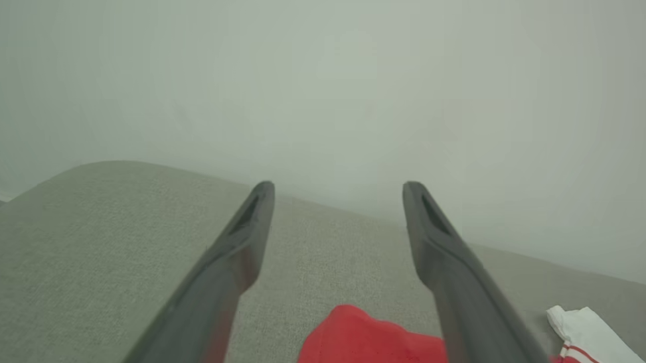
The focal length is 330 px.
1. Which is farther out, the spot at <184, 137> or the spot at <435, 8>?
the spot at <184, 137>
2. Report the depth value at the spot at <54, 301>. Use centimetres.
25.2 cm
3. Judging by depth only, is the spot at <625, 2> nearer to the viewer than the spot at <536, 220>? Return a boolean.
true
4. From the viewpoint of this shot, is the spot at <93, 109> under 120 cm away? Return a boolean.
true
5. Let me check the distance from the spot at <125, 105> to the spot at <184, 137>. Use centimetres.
11.5 cm
